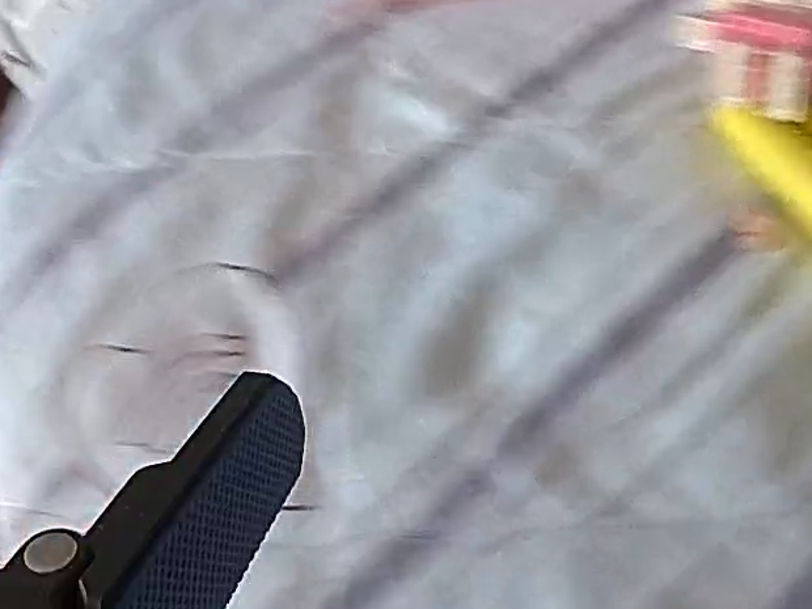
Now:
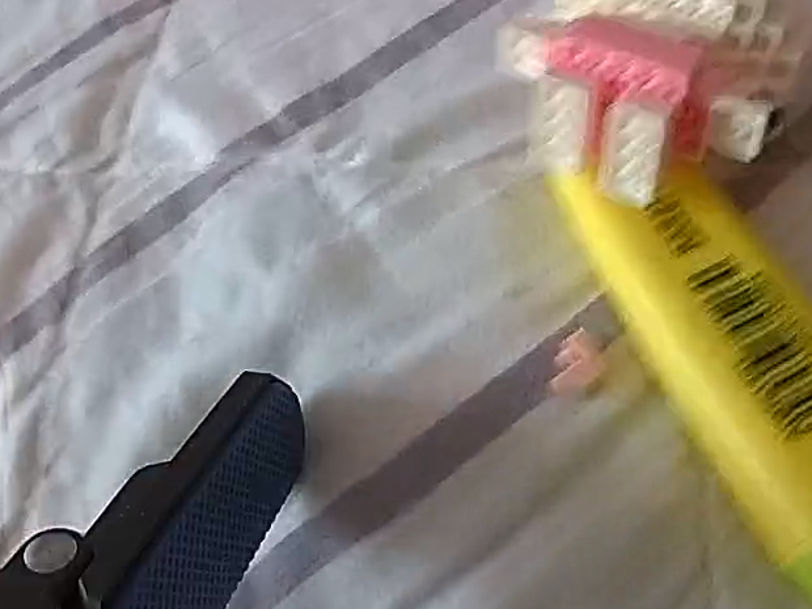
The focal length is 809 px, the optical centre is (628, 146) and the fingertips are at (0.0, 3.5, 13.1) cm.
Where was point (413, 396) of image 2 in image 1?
[645, 261]
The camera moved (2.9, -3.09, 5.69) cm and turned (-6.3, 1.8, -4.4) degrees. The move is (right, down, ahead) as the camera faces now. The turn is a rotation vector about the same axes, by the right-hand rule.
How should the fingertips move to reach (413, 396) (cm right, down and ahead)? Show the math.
Same point in image 1: (645, 261)
Lens distortion: large, but it has little effect on this depth
Corrected for the turn = (645, 261) rotated by (6.3, -1.8, 4.4) degrees = (614, 171)
Parallax in y = 171 - 396 = -225 px
Pixels from centre = 171 - 146 = 25 px
Depth = (focal length * move down - pixels from centre * move ahead) / parallax = (809 * (-3.09) - 25 * 5.69) / (-225) = (-2499.81 - 142.25) / (-225) = -2642.06 / (-225) = 11.7 cm
Right of the camera: about -3.3 cm
Down from the camera: about 3.8 cm
From the fingertips = (right, down, depth) - fingertips = (-3.3, 3.8, 11.7) - (0.0, 3.5, 13.1) = (-3.3, 0.3, -1.4) cm
Is that point where the fingertips would close? maybe
